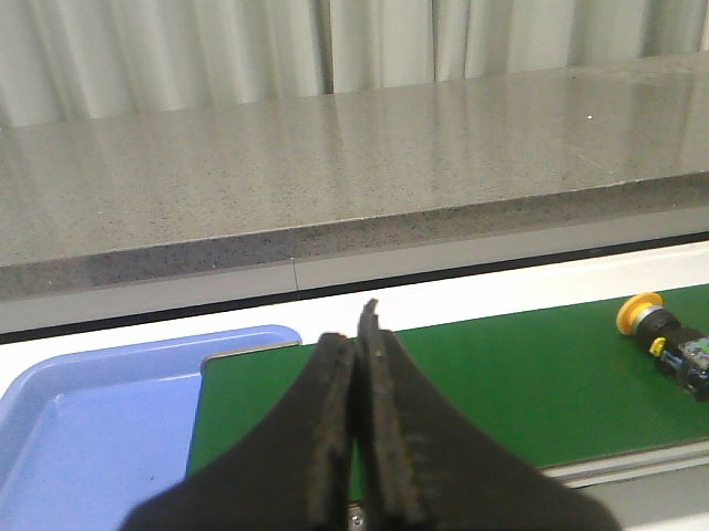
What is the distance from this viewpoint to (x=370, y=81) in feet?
3.641

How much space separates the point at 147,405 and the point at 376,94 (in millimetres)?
777

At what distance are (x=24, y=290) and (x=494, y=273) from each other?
0.507 metres

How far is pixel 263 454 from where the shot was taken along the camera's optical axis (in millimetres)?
67

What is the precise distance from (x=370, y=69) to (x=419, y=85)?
0.108m

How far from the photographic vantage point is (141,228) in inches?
23.68

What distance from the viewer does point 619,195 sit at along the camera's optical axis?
2.028 ft

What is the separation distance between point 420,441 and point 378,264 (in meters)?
0.547

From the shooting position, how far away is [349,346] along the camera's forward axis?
10.3 cm

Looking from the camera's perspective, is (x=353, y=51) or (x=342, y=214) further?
(x=353, y=51)

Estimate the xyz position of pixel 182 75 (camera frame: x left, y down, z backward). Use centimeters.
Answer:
(33.3, -32.3, -105.9)

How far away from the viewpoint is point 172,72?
1052 millimetres

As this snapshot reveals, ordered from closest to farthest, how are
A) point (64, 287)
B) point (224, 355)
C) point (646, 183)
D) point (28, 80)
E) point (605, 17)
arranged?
point (224, 355) < point (64, 287) < point (646, 183) < point (28, 80) < point (605, 17)

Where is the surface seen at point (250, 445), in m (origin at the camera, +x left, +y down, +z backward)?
(0.013, 0.026, -0.070)

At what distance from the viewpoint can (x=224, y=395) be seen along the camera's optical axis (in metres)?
0.391

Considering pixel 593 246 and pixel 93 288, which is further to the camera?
pixel 593 246

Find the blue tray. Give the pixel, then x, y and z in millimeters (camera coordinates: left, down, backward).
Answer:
[101,409], at (225, 148, -489)

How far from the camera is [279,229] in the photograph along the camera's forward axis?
22.73 inches
